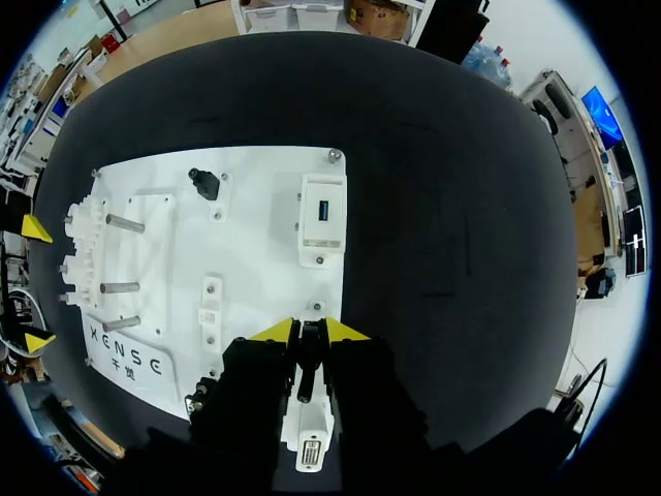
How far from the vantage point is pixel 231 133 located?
6.50 inches

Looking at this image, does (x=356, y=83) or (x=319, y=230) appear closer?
(x=319, y=230)

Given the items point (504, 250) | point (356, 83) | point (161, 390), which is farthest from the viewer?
point (356, 83)

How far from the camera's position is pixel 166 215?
0.471 ft

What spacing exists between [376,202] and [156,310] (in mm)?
195

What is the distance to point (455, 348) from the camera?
0.475ft

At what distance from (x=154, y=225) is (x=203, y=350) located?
107 mm

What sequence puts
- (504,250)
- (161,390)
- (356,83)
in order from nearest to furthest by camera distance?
1. (161,390)
2. (504,250)
3. (356,83)

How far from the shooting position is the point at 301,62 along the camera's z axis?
0.593ft

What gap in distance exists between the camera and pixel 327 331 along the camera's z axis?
0.088m

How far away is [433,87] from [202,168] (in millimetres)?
258

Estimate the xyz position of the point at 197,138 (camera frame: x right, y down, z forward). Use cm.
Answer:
(-11.2, -9.6, 16.4)

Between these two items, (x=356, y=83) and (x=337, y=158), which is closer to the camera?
(x=337, y=158)

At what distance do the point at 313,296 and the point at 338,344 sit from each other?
0.061 metres

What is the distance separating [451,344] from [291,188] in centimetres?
18.1

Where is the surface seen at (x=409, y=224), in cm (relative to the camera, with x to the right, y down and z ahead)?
(6.9, -1.3, 15.8)

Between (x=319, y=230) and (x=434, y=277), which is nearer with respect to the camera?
(x=319, y=230)

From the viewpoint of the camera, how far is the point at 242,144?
16.3 centimetres

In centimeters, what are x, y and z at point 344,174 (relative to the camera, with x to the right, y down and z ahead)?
(1.8, -4.9, 15.3)

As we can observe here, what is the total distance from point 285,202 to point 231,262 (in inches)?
2.22

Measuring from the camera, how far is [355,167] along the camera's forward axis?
0.534ft

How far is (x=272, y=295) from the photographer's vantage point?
13.9cm

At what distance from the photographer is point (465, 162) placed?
0.548 feet
